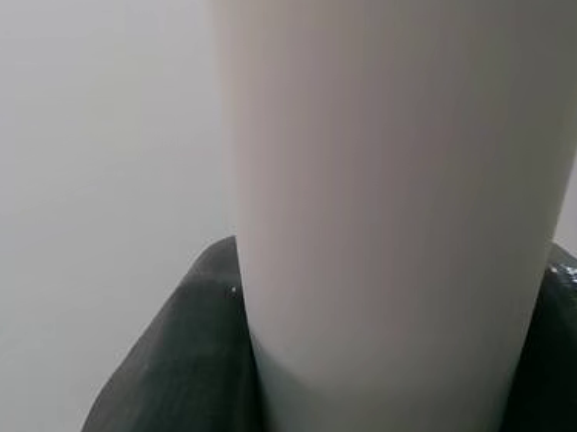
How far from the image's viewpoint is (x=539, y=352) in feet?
0.221

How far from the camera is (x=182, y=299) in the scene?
2.82 inches

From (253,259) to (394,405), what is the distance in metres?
0.021

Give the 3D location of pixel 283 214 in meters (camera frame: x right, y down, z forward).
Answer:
(0.000, 0.000, 0.055)

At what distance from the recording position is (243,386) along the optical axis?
6.5 centimetres

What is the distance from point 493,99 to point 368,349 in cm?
2.6

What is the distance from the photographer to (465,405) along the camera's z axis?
0.065 metres

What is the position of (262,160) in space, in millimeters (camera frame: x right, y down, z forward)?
(-2, -5, 55)

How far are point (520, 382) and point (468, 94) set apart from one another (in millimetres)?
37

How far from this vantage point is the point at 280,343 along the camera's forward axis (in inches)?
2.48

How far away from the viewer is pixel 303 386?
6.4cm

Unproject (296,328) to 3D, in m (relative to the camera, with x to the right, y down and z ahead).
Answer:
(0.001, 0.011, 0.060)

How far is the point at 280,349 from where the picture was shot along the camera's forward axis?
0.063 metres

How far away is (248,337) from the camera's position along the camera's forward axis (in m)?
0.069

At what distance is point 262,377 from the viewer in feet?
0.226
